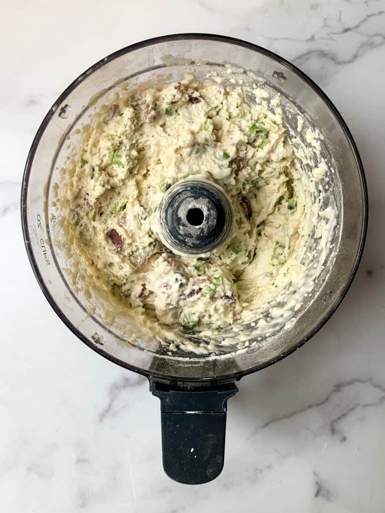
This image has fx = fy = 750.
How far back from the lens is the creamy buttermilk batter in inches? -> 19.4 inches
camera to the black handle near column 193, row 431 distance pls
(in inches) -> 17.9 inches
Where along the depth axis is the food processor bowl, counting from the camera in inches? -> 18.9 inches
